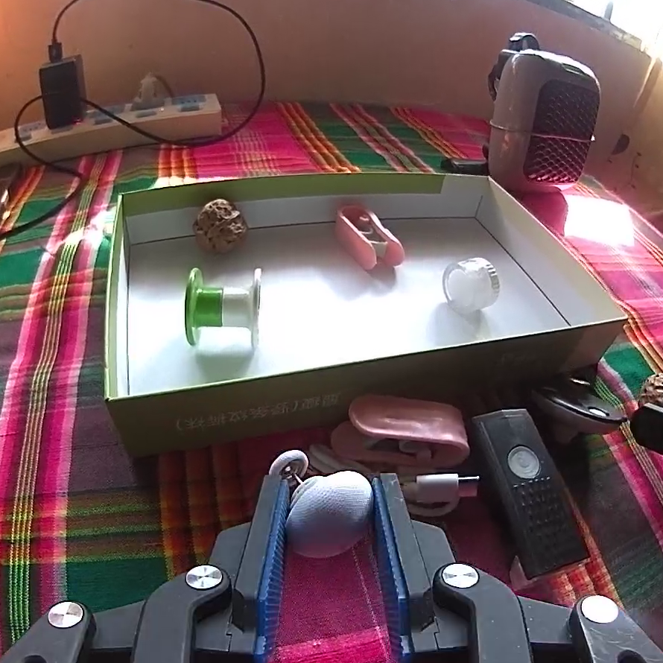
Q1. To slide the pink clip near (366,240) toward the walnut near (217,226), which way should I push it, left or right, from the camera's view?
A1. Left.

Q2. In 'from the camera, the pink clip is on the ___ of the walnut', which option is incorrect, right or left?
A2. Left.

